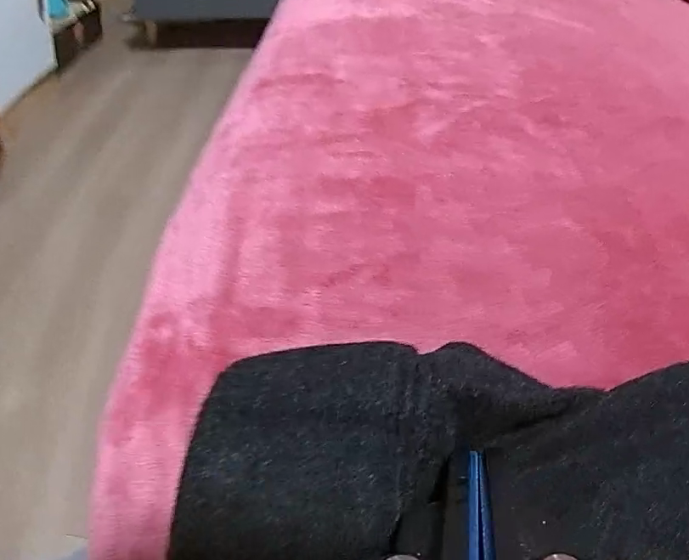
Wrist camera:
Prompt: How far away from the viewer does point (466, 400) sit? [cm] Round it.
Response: 12 cm

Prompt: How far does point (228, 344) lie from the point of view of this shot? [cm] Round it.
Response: 18 cm

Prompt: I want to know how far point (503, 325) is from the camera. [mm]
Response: 181 mm

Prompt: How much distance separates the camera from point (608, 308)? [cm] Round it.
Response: 19 cm

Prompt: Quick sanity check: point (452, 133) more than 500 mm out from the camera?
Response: no

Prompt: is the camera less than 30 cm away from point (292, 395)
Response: yes

